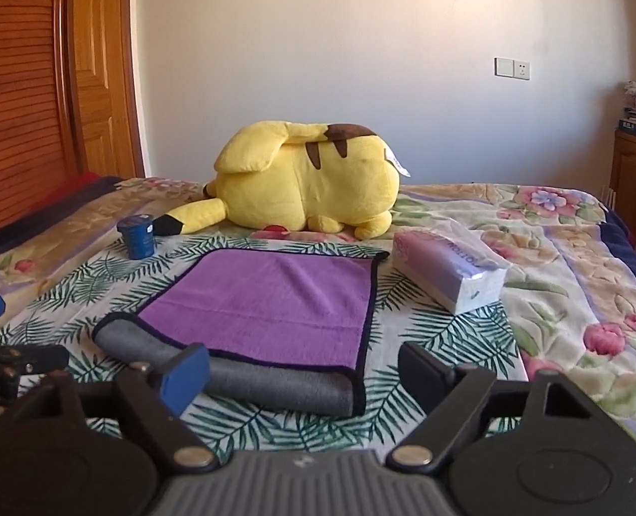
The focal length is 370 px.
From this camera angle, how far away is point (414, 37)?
1.41 metres

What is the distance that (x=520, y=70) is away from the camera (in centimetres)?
133.7

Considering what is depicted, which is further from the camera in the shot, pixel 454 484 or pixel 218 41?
pixel 218 41

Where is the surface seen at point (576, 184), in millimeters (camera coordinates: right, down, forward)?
(1265, -357, 1472)

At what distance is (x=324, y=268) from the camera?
1.817 ft

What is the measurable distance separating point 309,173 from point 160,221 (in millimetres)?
313

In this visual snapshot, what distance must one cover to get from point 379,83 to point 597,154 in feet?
3.69

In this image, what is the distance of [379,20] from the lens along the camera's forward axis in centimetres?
140.4

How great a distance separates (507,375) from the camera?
33.8cm

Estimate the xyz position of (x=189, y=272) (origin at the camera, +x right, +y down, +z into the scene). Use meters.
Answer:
(-0.197, 0.022, 0.546)

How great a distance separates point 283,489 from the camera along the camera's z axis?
48mm

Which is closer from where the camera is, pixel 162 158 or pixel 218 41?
pixel 218 41

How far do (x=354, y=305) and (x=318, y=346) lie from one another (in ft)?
0.29

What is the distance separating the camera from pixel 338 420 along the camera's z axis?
0.30m

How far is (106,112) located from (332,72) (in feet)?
3.78

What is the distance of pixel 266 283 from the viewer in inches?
20.18

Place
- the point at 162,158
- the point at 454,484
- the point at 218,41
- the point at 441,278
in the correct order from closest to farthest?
the point at 454,484 < the point at 441,278 < the point at 218,41 < the point at 162,158

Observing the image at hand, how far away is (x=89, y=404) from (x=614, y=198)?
195.5cm

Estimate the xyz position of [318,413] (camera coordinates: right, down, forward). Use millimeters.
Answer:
(1, 135, 303)

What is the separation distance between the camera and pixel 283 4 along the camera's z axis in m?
1.45

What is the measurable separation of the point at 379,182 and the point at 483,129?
1123 mm

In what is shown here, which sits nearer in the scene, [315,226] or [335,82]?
[315,226]

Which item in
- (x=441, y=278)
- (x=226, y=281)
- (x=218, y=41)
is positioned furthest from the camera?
(x=218, y=41)
